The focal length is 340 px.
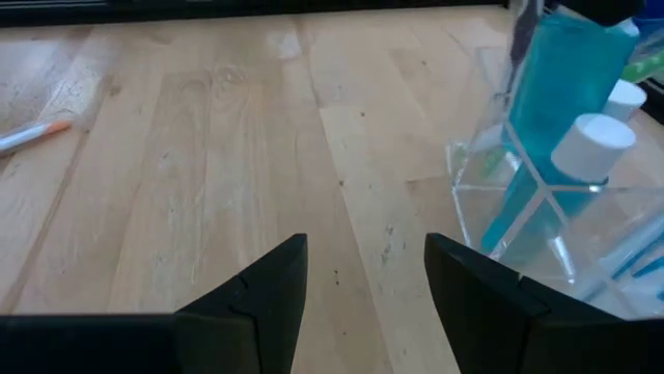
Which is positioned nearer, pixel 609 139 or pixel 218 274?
pixel 609 139

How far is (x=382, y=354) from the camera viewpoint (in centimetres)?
16.6

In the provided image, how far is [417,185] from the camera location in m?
0.241

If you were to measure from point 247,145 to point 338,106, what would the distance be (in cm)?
9.1

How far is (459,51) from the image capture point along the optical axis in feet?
1.243

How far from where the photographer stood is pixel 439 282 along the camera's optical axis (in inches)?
3.67

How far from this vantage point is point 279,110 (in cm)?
29.4

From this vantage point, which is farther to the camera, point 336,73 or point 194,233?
point 336,73

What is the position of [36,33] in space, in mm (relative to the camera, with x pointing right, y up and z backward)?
(-334, 174, -374)

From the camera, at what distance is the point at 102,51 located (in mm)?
355

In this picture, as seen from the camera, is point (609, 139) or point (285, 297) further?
point (609, 139)

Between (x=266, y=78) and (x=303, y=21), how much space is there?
13.9 centimetres

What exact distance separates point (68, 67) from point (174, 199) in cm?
23.1

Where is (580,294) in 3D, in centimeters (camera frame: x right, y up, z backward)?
(10.8, -4.6, -14.5)

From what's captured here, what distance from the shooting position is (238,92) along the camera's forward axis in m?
0.311

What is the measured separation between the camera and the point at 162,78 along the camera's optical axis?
1.058 ft

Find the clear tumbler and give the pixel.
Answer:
(540, 224)

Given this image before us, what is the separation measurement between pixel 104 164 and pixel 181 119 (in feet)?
0.222
